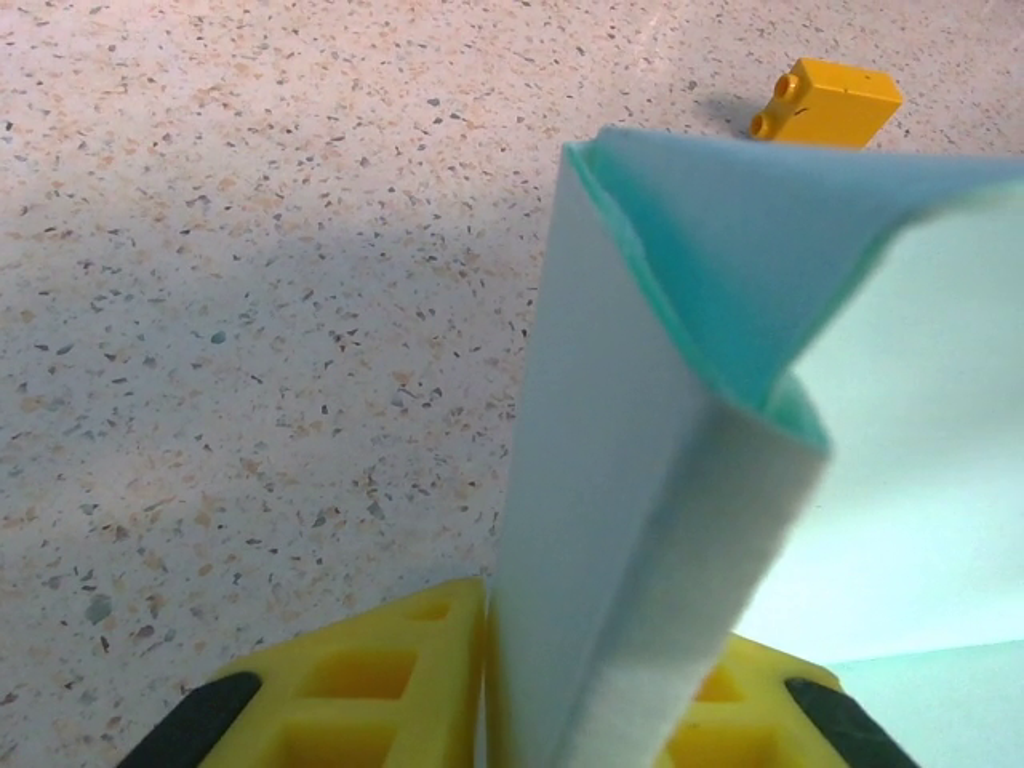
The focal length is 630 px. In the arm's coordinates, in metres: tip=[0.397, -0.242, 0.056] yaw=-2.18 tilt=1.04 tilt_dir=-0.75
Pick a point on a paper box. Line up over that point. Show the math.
Paper box: pixel (640, 482)
Going straight down, the gripper lands at: (520, 612)
Gap right in the picture ≈ -0.004 m
Gap up in the picture ≈ -0.001 m
Picture right, in the arm's axes = (cos(yaw), sin(yaw)) = (cos(-2.18), sin(-2.18)) = (-0.572, -0.820)
Picture up, in the arm's axes = (-sin(yaw), cos(yaw)) = (0.820, -0.572)
Move = gap right * picture right + gap up * picture up = -0.004 * (-0.572, -0.820) + (-0.001) * (0.820, -0.572) = (0.001, 0.004) m
Target = tip + move = (0.397, -0.242) + (0.001, 0.004) = (0.398, -0.238) m
Distance to move = sqrt(0.001^2 + 0.004^2) = 0.004 m
Lined up already (within 0.02 m)? 0.004 < 0.02, so yes
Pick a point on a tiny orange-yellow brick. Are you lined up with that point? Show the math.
Tiny orange-yellow brick: pixel (828, 100)
Going straight down, the gripper lands at: (520, 612)
Gap right in the picture ≈ 0.110 m
Gap up in the picture ≈ 0.178 m
Picture right, in the arm's axes = (cos(yaw), sin(yaw)) = (cos(-2.18), sin(-2.18)) = (-0.572, -0.820)
Picture up, in the arm's axes = (-sin(yaw), cos(yaw)) = (0.820, -0.572)
Move = gap right * picture right + gap up * picture up = 0.110 * (-0.572, -0.820) + 0.178 * (0.820, -0.572) = (0.083, -0.192) m
Target = tip + move = (0.397, -0.242) + (0.083, -0.192) = (0.480, -0.434) m
Distance to move = sqrt(0.083^2 + (-0.192)^2) = 0.209 m
Lined up (within 0.02 m)? 0.209 >= 0.02, so no
